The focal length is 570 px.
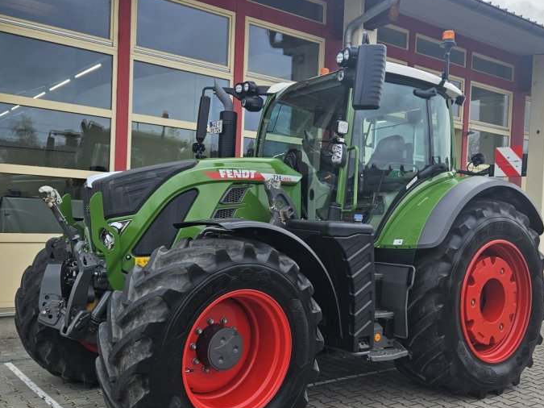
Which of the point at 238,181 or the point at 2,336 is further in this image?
the point at 2,336

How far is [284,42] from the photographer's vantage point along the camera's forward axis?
841 centimetres

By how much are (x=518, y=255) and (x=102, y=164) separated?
472 cm

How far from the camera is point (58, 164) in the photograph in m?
6.58

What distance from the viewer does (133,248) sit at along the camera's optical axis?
3593 mm

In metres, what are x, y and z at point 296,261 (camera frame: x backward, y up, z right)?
(-3.64, -0.37, 0.16)

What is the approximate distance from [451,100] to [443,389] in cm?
243

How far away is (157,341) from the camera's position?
2689 mm

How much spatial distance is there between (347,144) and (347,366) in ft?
6.98

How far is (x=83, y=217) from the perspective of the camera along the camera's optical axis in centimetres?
417

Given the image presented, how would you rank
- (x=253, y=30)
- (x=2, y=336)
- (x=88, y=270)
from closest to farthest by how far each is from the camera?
(x=88, y=270) < (x=2, y=336) < (x=253, y=30)

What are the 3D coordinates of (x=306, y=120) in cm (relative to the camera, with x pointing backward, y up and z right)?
(-438, 64, 27)

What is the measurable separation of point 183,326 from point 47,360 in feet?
6.29

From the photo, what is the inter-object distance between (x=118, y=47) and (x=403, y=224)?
4410 mm

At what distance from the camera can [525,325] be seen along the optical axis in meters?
4.53

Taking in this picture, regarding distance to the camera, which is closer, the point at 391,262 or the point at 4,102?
the point at 391,262

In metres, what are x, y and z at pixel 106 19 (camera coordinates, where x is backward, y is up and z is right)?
(-6.91, 2.20, -1.98)

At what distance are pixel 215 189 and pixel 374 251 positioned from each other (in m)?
1.25

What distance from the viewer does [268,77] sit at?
326 inches

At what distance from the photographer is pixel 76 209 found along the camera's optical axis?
180 inches

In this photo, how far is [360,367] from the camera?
16.5 feet

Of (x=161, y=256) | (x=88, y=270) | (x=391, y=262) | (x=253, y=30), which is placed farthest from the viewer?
(x=253, y=30)
